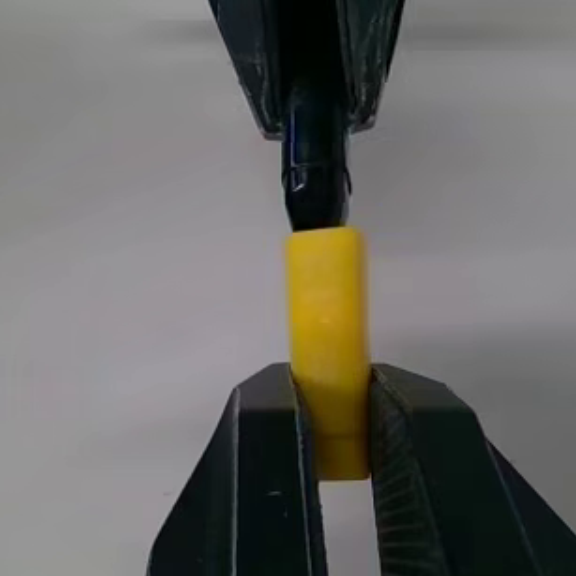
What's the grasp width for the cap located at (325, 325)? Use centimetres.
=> About 1.0 centimetres across.
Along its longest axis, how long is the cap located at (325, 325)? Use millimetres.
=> 32 millimetres or so.
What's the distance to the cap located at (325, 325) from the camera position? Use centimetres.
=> 9.4 centimetres or so.
